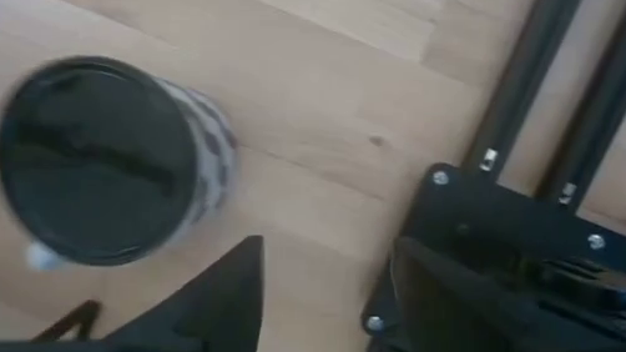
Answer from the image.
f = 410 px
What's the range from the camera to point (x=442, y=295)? 7.8 centimeters
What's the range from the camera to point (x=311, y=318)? 29.3 centimeters
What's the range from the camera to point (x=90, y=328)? 29.8 centimeters
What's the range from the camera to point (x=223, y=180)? 24.7 centimeters
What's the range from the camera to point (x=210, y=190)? 21.3 centimeters
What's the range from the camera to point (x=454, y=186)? 25.2 centimeters
